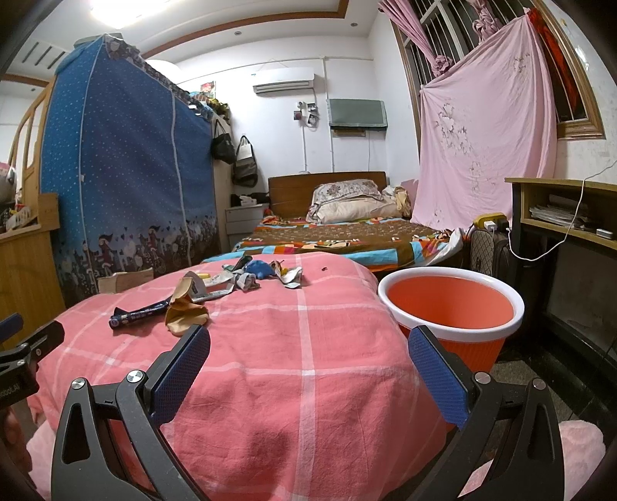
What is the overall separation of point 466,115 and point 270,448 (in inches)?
69.51

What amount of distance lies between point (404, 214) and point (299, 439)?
240.4cm

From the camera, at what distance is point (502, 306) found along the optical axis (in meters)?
0.32

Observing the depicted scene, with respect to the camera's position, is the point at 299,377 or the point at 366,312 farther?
the point at 366,312

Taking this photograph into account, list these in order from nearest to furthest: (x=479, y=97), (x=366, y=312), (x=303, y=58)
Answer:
(x=366, y=312) → (x=479, y=97) → (x=303, y=58)

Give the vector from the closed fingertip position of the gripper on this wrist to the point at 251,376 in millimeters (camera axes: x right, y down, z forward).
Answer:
(-41, 50, 25)

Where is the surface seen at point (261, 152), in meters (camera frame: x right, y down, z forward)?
(-0.554, -1.299, 2.695)

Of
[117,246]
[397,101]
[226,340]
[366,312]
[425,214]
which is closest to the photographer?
[226,340]

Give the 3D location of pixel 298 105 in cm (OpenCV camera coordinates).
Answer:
(-9.9, -190.6, 254.2)

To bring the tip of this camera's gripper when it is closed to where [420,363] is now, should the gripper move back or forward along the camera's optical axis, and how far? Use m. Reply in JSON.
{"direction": "back", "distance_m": 0.037}

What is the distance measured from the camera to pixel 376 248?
35.39 inches

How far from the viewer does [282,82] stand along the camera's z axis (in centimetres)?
233.9

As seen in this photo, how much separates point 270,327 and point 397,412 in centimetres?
14.4

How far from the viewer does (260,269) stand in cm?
36.4

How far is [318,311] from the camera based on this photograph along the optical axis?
0.26 m

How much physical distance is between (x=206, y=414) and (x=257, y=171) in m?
2.92

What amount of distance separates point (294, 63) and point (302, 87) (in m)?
0.45

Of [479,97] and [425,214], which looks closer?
[479,97]

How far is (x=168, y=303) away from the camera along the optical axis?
271 millimetres

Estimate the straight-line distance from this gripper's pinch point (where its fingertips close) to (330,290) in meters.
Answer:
0.19

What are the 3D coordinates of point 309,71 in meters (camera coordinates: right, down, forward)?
(0.036, -2.330, 2.299)

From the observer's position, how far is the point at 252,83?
2330 mm

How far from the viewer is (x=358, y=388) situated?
14.5 cm

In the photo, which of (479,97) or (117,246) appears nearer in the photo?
(117,246)

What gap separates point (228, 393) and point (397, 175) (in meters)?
2.78

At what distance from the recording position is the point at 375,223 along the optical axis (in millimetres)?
1976

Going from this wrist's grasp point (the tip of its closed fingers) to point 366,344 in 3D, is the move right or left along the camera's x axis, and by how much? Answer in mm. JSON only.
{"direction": "right", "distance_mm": 54}
